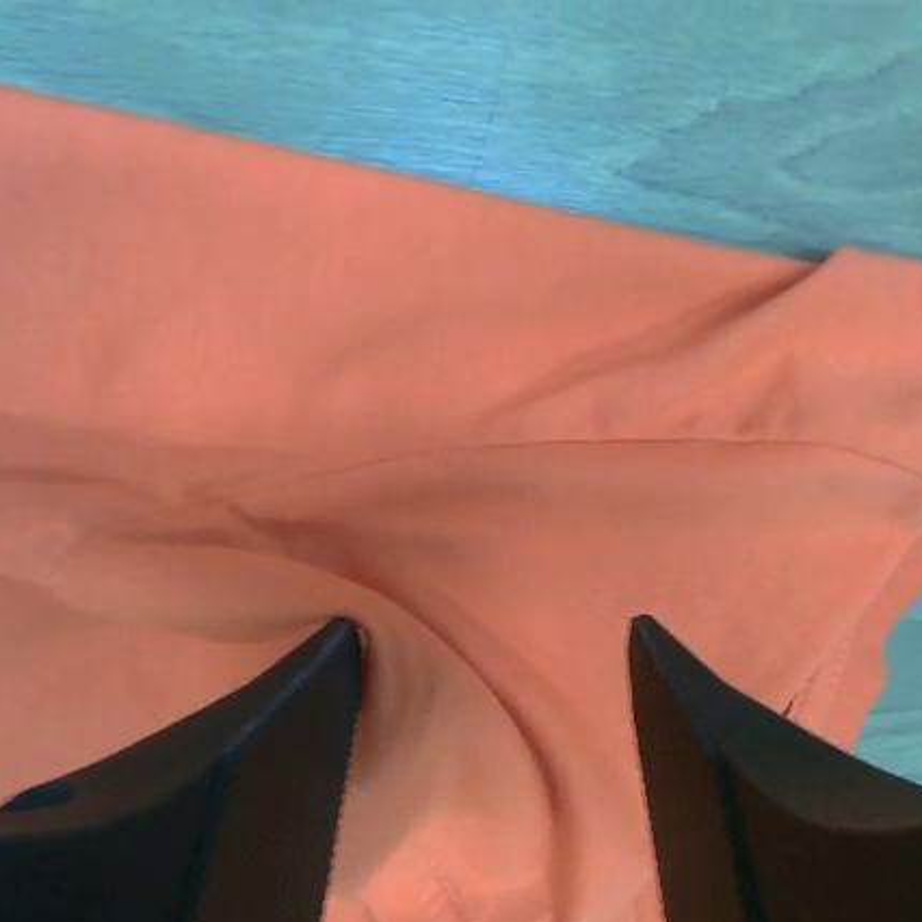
The forward distance from the fingertips along the approach axis to the orange cloth seen at <178, 394> is 47 mm.
The horizontal offset in the image from the tool tip to the orange cloth seen at <178, 394> is 62 mm to the left.
